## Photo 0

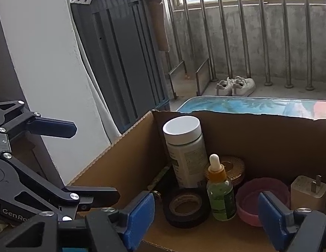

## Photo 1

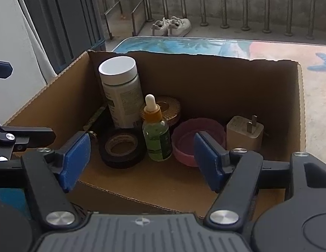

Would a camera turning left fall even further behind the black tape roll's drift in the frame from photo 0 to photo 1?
No
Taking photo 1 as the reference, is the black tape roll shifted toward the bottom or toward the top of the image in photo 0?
Toward the bottom
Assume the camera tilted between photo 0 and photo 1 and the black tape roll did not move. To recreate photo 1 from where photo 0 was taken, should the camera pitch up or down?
Down
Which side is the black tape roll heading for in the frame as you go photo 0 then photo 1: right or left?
Left
